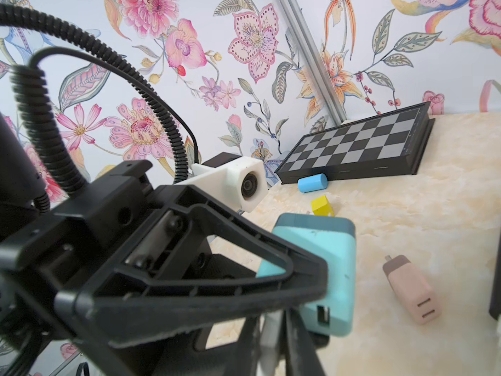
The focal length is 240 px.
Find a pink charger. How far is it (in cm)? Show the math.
Pixel: (411, 287)
Endpoints: (397, 296), (424, 278)
Size in the image = √((424 − 397)² + (296 − 278)²) = 32 px
Actual size ≈ 3.0 cm
Depth = focal length × actual size / size in the image = 240 × 3.0 / 32 = 22.5 cm
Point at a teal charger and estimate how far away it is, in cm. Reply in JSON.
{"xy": [326, 235], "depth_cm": 11.1}
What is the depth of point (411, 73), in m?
0.487
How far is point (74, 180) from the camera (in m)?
0.106
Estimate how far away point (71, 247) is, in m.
0.088
